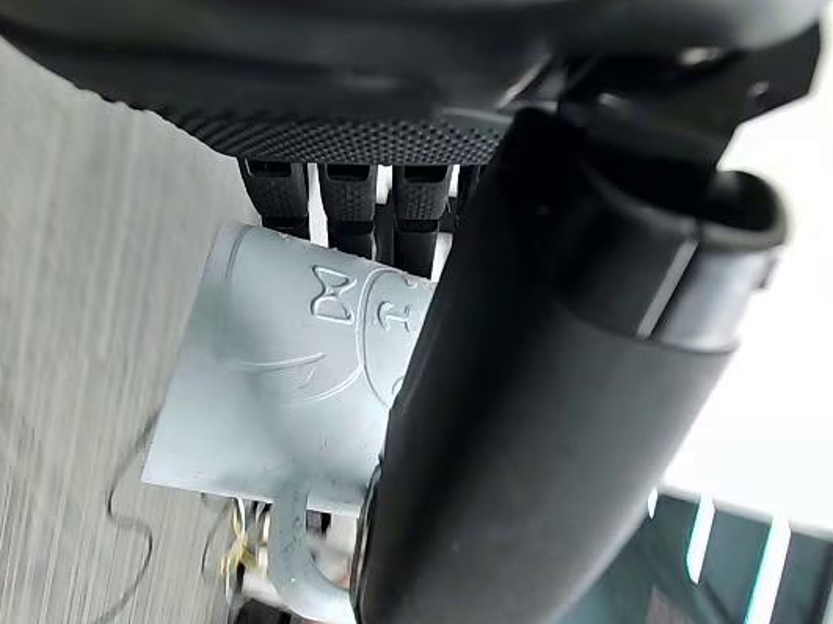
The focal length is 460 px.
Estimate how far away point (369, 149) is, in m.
0.086
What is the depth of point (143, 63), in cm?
4.8
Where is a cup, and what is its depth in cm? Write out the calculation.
Pixel: (281, 373)
Opposite edges: (249, 499), (328, 250)
Apparent size = sqrt((328 - 249)**2 + (499 - 250)**2) = 261 px
Actual size ~ 6.2 cm
Depth = focal length * actual size / apparent size = 460 * 6.2 / 261 = 10.9 cm
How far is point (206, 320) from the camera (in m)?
0.109
